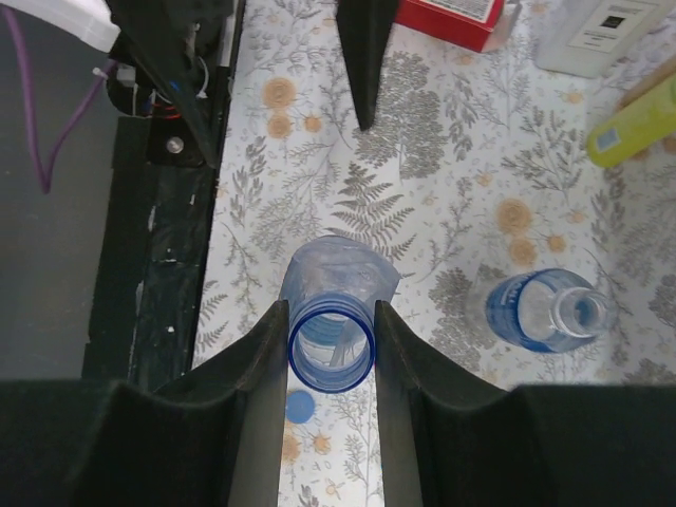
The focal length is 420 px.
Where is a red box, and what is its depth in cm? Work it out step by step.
Location: (437, 18)
Edges: (405, 25), (495, 25)
Apparent span = 495 - 405 = 90 px
True span ~ 10.3 cm
Distance from the camera = focal length * true span / apparent span = 420 * 10.3 / 90 = 48.1 cm
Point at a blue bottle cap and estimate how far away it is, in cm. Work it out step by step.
Location: (299, 400)
Edges: (299, 390), (299, 423)
Apparent span = 423 - 390 = 33 px
True span ~ 3.5 cm
Distance from the camera = focal length * true span / apparent span = 420 * 3.5 / 33 = 44.5 cm
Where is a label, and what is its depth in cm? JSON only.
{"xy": [616, 18], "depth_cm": 37.7}
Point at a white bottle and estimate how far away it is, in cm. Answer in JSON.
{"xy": [595, 32], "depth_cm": 39.9}
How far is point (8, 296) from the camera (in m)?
0.479
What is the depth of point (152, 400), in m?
0.041
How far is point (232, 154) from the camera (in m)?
0.482
